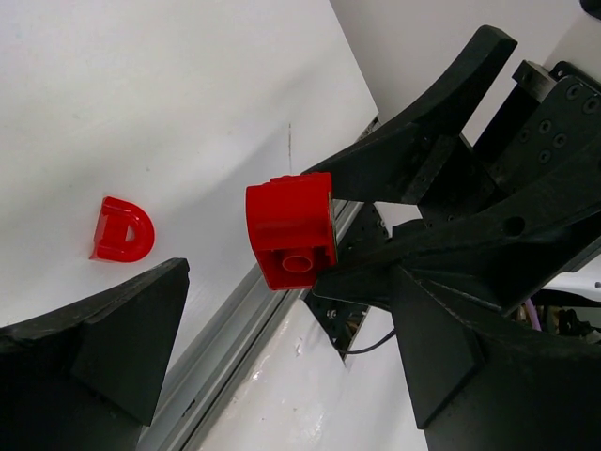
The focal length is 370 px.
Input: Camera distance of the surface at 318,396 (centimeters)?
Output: 42.2 cm
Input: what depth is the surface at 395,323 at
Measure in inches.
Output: 5.4 in
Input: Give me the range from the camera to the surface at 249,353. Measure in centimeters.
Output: 36.8 cm
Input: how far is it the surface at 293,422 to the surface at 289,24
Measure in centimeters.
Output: 46.5 cm
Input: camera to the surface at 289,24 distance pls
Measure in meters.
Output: 0.458 m
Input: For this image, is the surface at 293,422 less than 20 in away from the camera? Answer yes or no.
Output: yes
